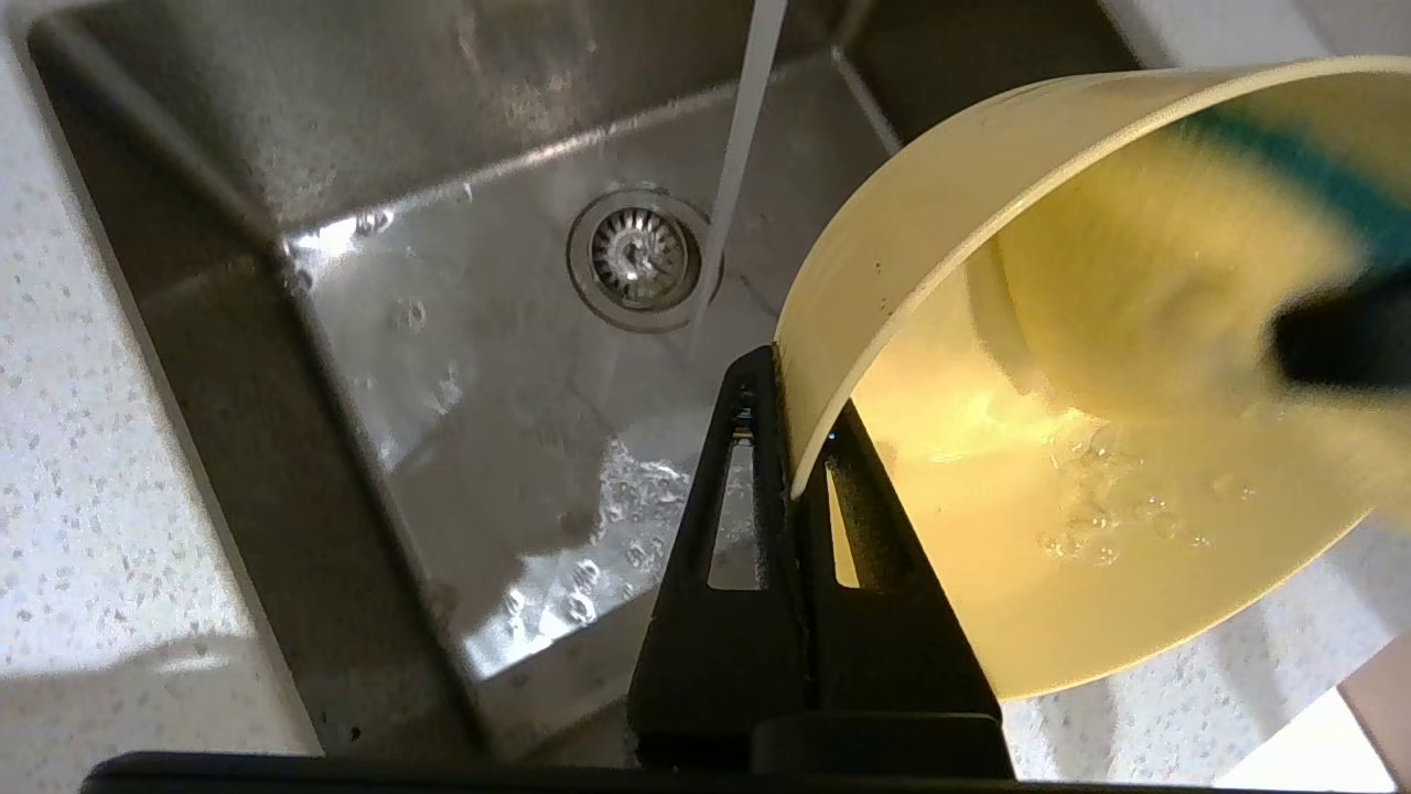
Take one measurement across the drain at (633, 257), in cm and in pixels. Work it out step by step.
Real span ≈ 11.4 cm
Opposite edges: (624, 328), (644, 187)
Span in pixels = √((644 − 624)² + (328 − 187)²) = 142 px
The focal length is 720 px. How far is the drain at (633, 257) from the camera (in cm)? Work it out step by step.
Depth = focal length × real span ÷ span in pixels = 720 × 11.4 ÷ 142 = 57.8 cm
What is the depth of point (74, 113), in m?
0.294
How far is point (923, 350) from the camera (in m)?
0.177
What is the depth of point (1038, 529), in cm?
18.2
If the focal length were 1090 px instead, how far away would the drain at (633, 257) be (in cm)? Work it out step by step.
Depth = focal length × real span ÷ span in pixels = 1090 × 11.4 ÷ 142 = 87.5 cm
